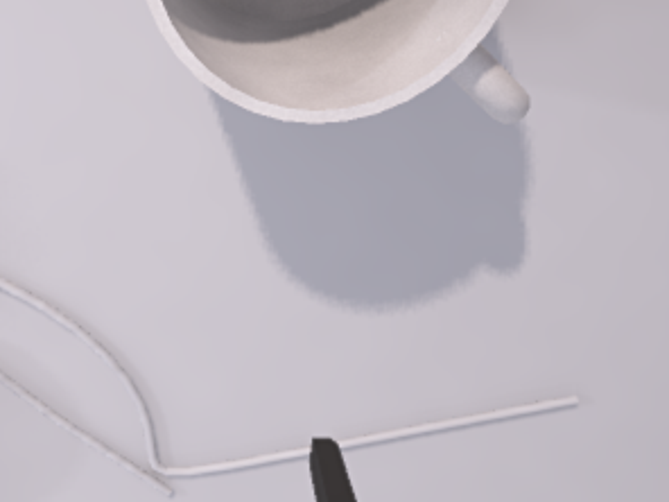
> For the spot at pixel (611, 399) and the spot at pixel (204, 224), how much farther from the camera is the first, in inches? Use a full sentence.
Behind the spot at pixel (204, 224), at a greater camera distance, sits the spot at pixel (611, 399), by 2.5 inches.
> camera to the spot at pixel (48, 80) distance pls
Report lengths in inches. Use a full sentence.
The distance between the lens and the spot at pixel (48, 80) is 12.0 inches.
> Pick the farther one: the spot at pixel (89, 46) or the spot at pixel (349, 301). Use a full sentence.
From the camera's viewpoint, the farther of the spot at pixel (89, 46) and the spot at pixel (349, 301) is the spot at pixel (349, 301).
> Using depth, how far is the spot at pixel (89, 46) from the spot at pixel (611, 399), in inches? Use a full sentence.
A string stretched from the spot at pixel (89, 46) to the spot at pixel (611, 399) would measure 9.3 inches.
